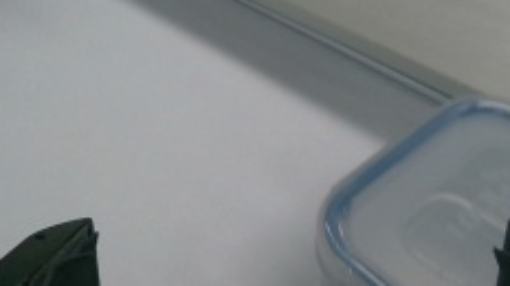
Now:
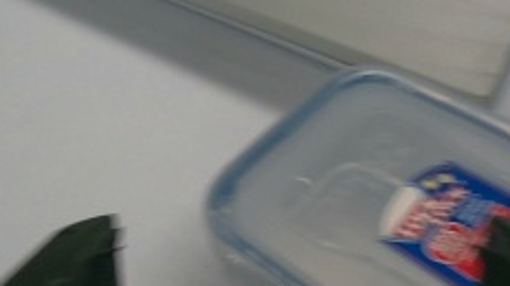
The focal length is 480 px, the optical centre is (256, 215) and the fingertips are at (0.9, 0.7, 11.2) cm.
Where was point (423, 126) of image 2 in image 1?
out of view
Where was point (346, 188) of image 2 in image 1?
[465, 219]
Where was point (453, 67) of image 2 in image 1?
out of view
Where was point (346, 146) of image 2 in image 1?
[462, 176]
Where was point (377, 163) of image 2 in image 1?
[497, 198]
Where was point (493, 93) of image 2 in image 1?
out of view
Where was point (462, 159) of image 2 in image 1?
out of view
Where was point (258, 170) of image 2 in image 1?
[372, 190]
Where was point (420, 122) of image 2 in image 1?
out of view
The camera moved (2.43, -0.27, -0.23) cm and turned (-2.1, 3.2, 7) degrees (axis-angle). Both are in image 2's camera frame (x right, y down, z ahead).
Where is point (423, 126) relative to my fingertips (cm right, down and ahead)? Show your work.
Match in image 1: out of view, so can't triangulate
Depth by eye ≈ 15.0 cm
Right of the camera = (x - centre x) · depth / focal length = (423 - 256) · 15.0 / 480 = 5.2 cm
Down from the camera = (y - centre y) · depth / focal length = (126 - 215) · 15.0 / 480 = -2.8 cm
Offset = (right, down, depth) - fingertips = (5.2, -2.8, 15.0) - (0.9, 0.7, 11.2) = (4.3, -3.5, 3.8) cm
Is that point where the fingertips would close? no
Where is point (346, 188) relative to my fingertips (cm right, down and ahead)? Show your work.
Match in image 1: (465, 219)
Lens distortion: small
Corrected for the turn = (465, 219) rotated by (2.1, -3.2, -7) degrees = (432, 178)
Shift in x = 432 - 346 = 86 px
Pixels from centre = 432 - 256 = 176 px
Depth = (focal length · move right - pixels from centre · move ahead) / shift = (480 · 2.43 - 176 · (-0.23)) / 86 = (1166.4 - (-40.48)) / 86 = 1206.88 / 86 = 14.0 cm
Right of the camera = (x - centre x) · depth / focal length = (346 - 256) · 14.0 / 480 = 2.6 cm
Down from the camera = (y - centre y) · depth / focal length = (188 - 215) · 14.0 / 480 = -0.8 cm
Offset = (right, down, depth) - fingertips = (2.6, -0.8, 14.0) - (0.9, 0.7, 11.2) = (1.7, -1.5, 2.8) cm
Is that point where the fingertips would close? no
